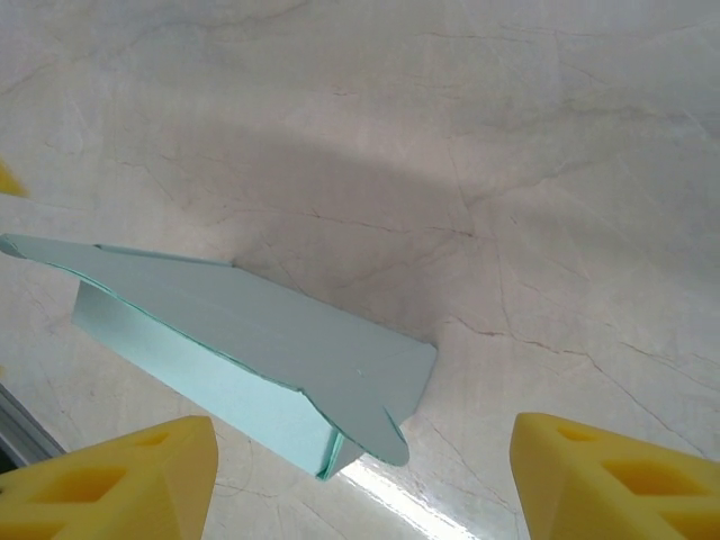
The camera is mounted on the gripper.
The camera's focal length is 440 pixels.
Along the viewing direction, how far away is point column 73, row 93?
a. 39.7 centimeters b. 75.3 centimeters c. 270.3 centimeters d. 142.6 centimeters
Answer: a. 39.7 centimeters
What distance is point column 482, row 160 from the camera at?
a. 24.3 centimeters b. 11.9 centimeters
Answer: a. 24.3 centimeters
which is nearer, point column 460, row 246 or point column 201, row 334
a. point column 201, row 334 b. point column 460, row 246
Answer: a. point column 201, row 334
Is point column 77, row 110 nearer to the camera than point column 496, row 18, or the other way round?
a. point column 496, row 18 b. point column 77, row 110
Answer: a. point column 496, row 18
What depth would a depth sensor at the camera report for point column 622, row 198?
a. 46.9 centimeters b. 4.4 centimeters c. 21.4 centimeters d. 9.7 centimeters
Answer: c. 21.4 centimeters
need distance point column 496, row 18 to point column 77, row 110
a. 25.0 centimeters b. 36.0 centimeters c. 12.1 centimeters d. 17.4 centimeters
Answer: b. 36.0 centimeters
